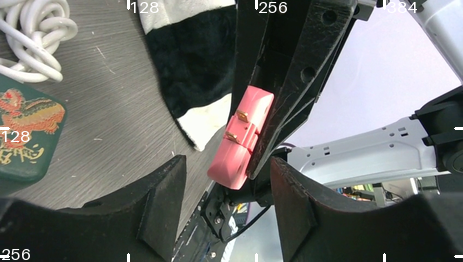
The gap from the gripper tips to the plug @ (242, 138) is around 2.3 centimeters.
